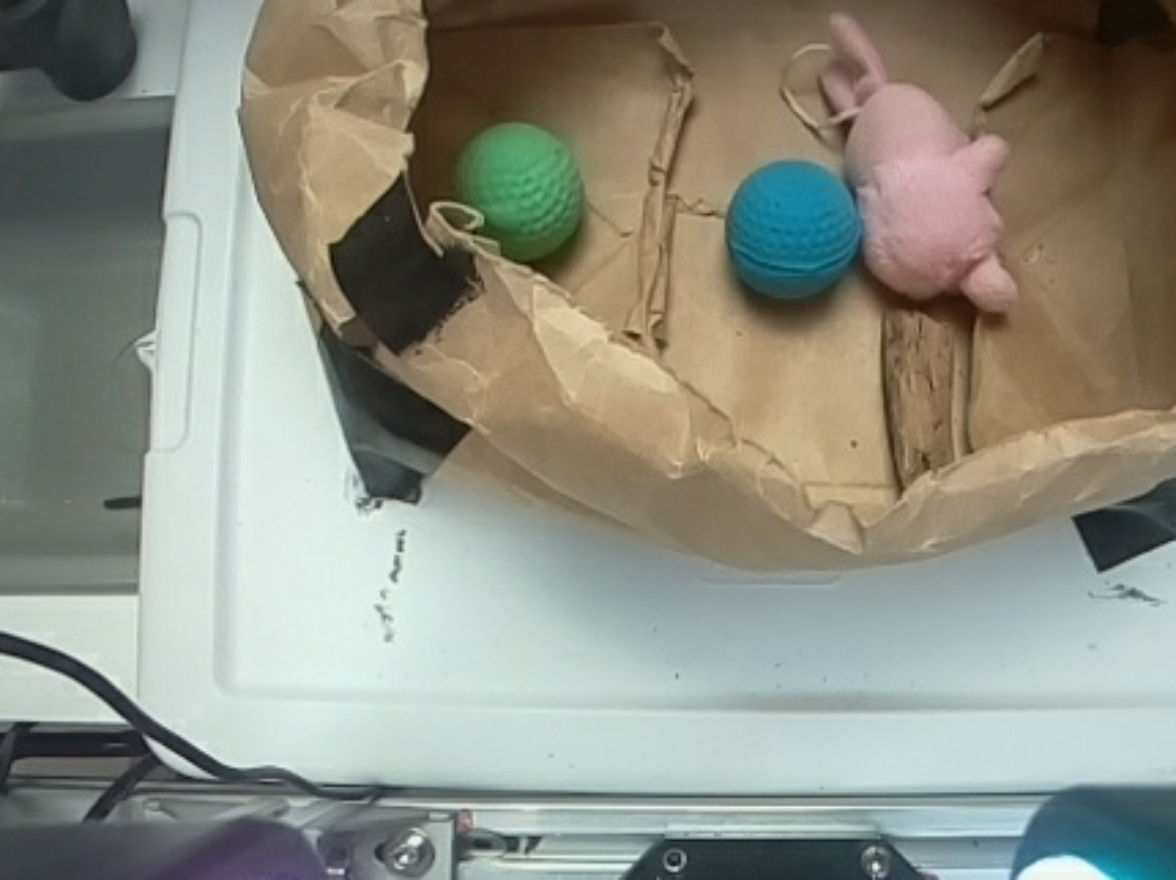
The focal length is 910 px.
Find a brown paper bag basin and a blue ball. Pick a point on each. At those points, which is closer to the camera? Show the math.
Brown paper bag basin: pixel (717, 476), depth ≈ 16.8 cm
Blue ball: pixel (797, 233), depth ≈ 26.2 cm
Depths: 16.8 < 26.2
Answer: brown paper bag basin
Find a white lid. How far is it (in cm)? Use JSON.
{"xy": [775, 640], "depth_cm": 28.3}
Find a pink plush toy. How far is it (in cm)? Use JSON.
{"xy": [920, 192], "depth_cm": 26.2}
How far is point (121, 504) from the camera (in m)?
0.299
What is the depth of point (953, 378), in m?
0.282
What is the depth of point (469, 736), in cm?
28.3
